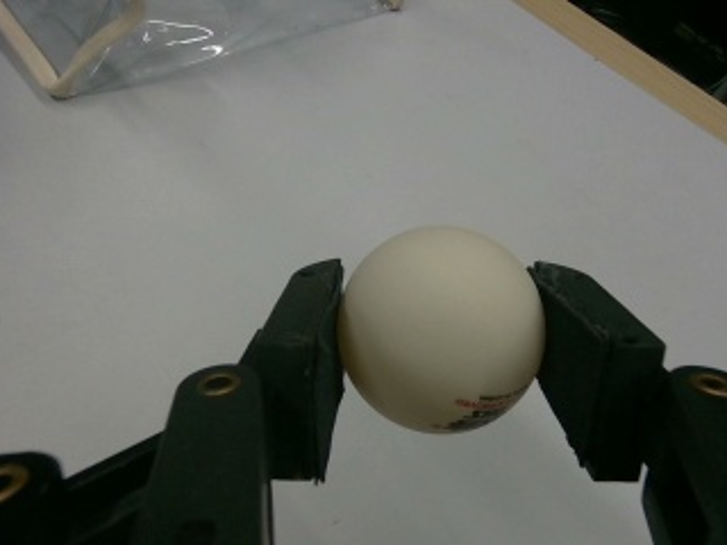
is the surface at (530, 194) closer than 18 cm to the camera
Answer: No.
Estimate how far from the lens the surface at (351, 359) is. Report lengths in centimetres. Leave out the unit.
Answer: 8.7
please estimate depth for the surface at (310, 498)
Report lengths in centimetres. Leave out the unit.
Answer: 18.1
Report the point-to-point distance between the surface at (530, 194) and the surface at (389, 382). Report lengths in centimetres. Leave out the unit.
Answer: 23.0
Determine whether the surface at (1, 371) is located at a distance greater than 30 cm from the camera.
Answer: No.
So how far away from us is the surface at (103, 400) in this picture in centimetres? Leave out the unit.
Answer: 19.2
